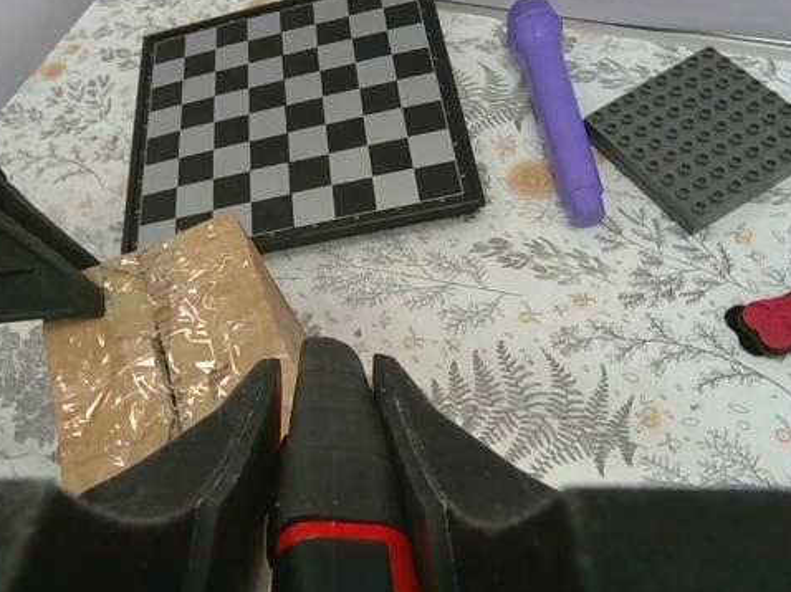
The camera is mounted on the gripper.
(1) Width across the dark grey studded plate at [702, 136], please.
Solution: about 13.2 cm
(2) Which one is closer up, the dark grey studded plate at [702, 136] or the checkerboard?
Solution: the dark grey studded plate
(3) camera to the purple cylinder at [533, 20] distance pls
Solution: about 56.8 cm
